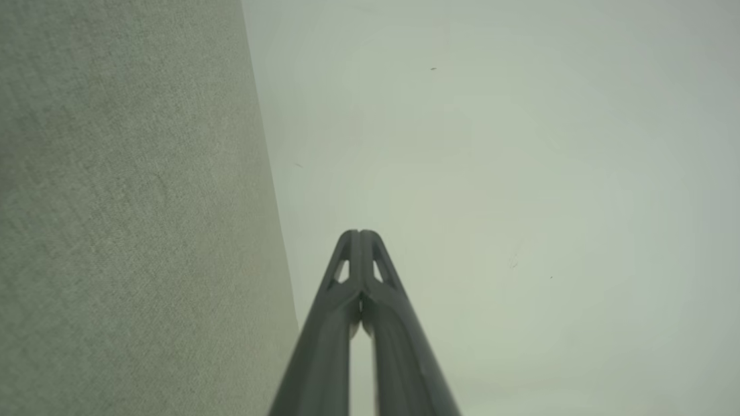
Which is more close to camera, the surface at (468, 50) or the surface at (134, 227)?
The surface at (134, 227).
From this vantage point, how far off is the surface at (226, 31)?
29.2 centimeters.
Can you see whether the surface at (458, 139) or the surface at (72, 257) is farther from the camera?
The surface at (458, 139).
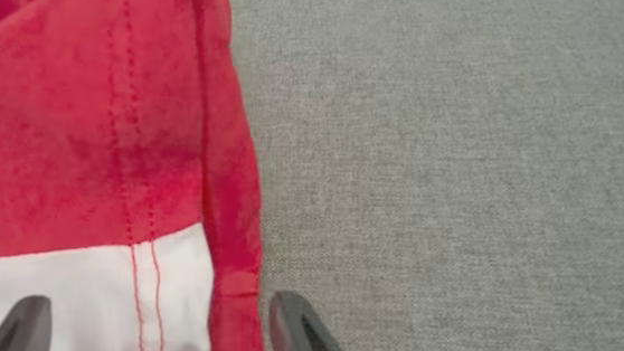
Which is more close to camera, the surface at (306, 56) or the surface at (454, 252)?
The surface at (454, 252).
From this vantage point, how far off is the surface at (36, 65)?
11.6 centimeters.
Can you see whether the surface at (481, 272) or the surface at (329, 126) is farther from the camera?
The surface at (329, 126).
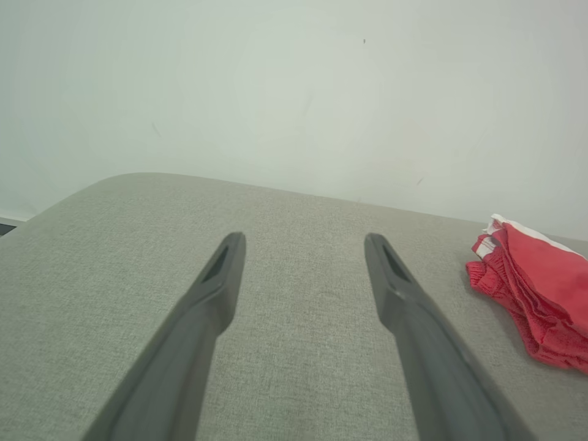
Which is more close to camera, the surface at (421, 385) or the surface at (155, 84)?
The surface at (421, 385).
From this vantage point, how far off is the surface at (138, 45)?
57.6 centimeters.
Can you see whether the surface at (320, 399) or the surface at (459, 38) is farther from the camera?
The surface at (459, 38).
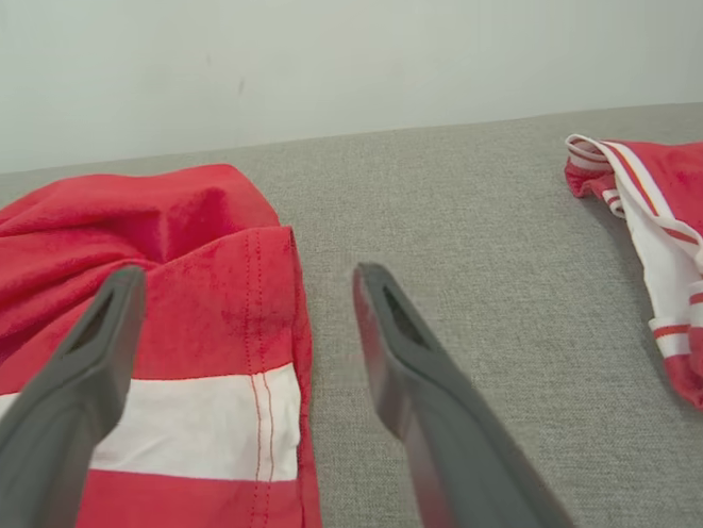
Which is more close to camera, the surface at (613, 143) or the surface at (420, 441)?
The surface at (420, 441).
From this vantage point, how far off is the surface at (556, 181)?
35.8 centimeters.
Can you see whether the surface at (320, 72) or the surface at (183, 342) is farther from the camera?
The surface at (320, 72).
